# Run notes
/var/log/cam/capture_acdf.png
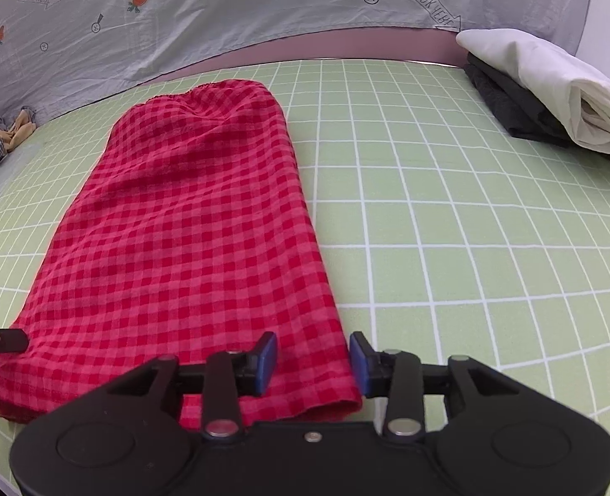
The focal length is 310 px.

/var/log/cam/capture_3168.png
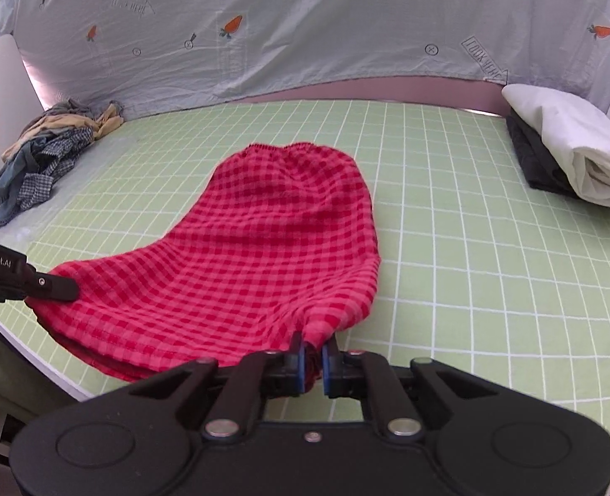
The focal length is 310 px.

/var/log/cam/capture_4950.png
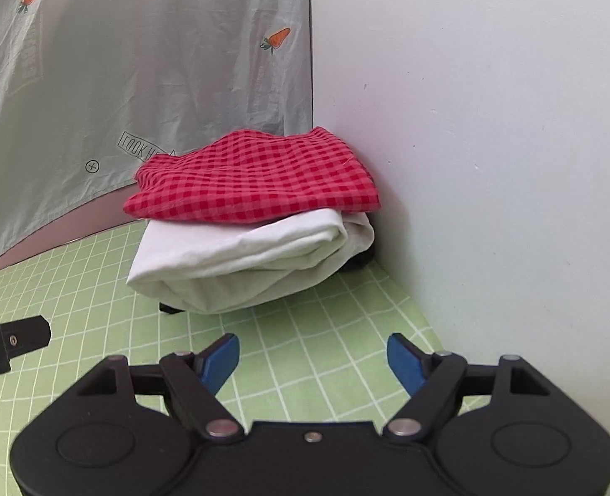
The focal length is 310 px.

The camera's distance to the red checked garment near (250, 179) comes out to 31.8 centimeters.
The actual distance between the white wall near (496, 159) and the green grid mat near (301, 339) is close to 24.8 centimeters.
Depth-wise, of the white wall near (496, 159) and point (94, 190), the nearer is the white wall near (496, 159).
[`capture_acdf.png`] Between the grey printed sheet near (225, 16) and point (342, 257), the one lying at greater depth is the grey printed sheet near (225, 16).
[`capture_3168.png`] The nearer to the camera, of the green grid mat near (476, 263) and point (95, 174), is the green grid mat near (476, 263).
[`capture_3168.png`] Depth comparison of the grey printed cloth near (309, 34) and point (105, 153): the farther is point (105, 153).
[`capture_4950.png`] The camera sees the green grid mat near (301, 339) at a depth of 31.4 centimeters.
